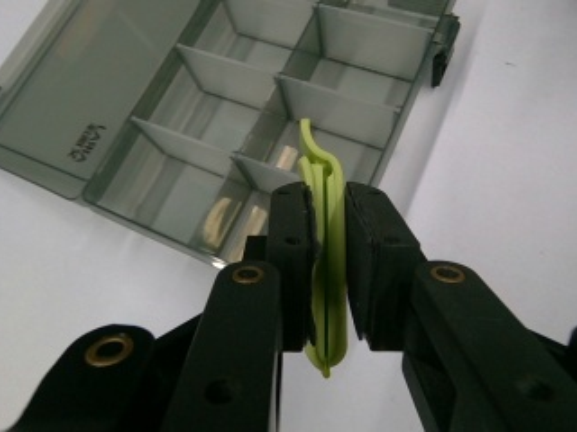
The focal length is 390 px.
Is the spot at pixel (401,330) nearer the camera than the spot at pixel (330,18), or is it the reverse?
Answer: The spot at pixel (401,330).
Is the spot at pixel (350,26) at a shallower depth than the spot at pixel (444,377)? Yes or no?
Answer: No.
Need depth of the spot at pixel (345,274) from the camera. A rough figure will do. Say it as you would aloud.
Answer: Nine centimetres.
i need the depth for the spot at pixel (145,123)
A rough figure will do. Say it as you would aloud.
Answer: Twenty centimetres.
